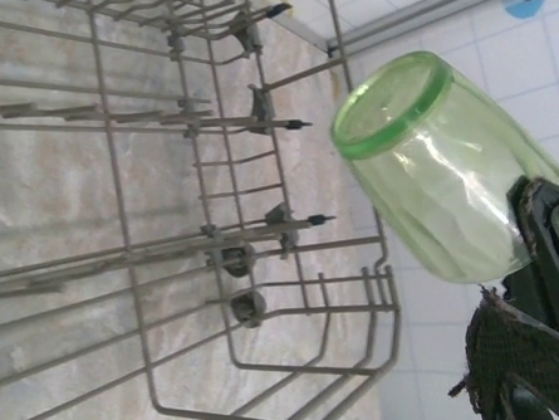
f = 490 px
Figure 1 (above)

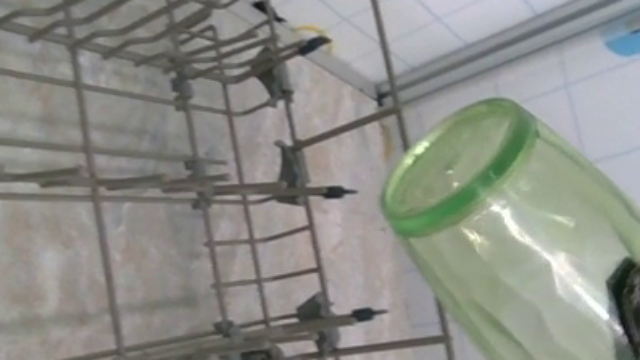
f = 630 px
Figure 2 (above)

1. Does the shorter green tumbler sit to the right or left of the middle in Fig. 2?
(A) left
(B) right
(B) right
